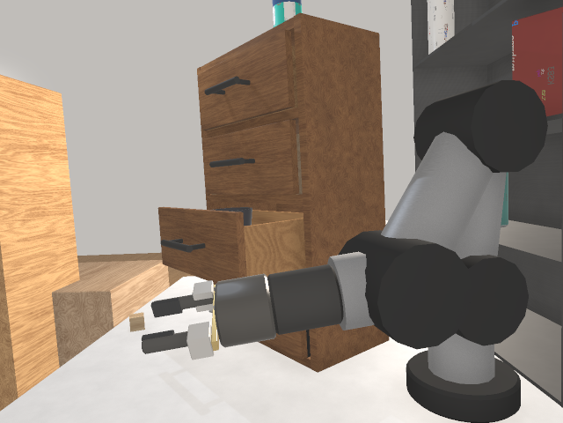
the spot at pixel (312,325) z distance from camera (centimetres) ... 43.9
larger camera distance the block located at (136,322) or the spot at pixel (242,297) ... block located at (136,322)
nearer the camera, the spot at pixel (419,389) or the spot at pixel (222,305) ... spot at pixel (222,305)
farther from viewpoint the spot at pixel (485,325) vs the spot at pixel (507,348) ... spot at pixel (507,348)
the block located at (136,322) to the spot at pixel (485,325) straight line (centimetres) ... 67.0
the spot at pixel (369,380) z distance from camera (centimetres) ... 60.8
